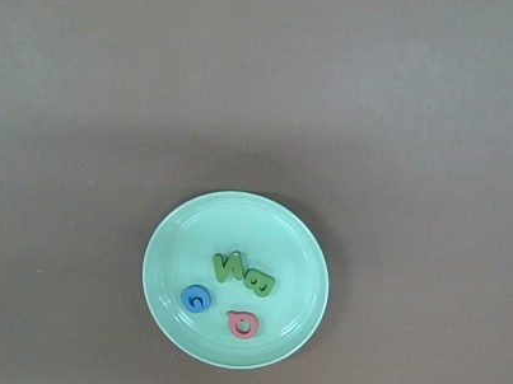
To pick up the pale mint green plate, how wide is it across? Round it. -> 20 centimetres.
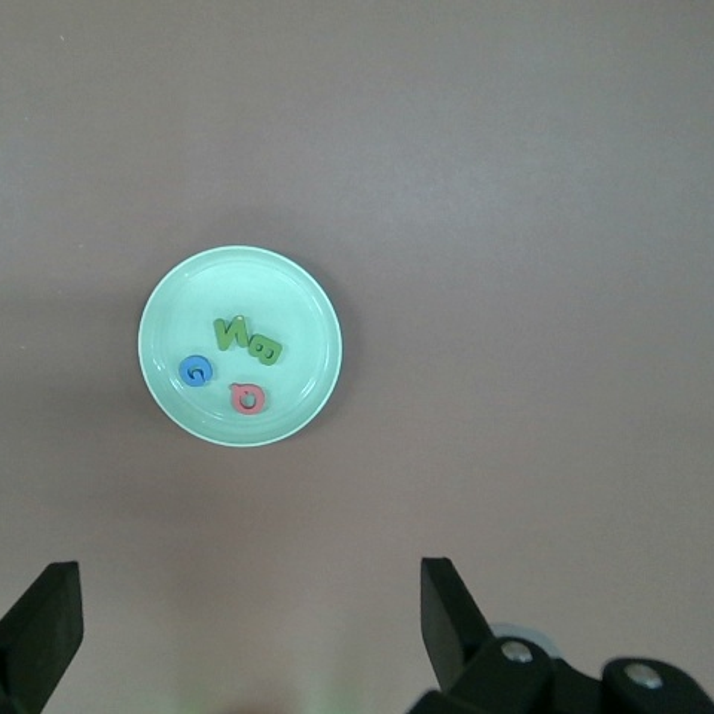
To pick up the pale mint green round plate, how wide is it across? Round it. -> 20 centimetres.
